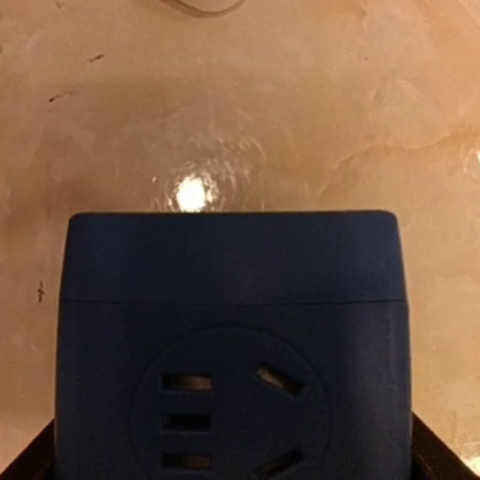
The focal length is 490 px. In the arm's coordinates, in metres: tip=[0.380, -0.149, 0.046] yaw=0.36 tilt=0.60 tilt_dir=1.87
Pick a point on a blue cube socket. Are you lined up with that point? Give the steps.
Blue cube socket: at (233, 361)
Where the gripper would land if lowered straight down: (230, 426)
Error right in the picture ~ -0.001 m
Error up in the picture ~ 0.021 m
Picture right, in the arm's axes = (cos(yaw), sin(yaw)) = (cos(0.36), sin(0.36)) = (0.936, 0.352)
Picture up, in the arm's axes = (-sin(yaw), cos(yaw)) = (-0.352, 0.936)
Move = error right * picture right + error up * picture up = -0.001 * (0.936, 0.352) + 0.021 * (-0.352, 0.936) = (-0.008, 0.019) m
Target = tip + move = (0.380, -0.149) + (-0.008, 0.019) = (0.372, -0.130) m
Length of the move = sqrt((-0.008)**2 + 0.019**2) = 0.021 m
Lined up (within 0.02 m)? 0.021 >= 0.02, so no
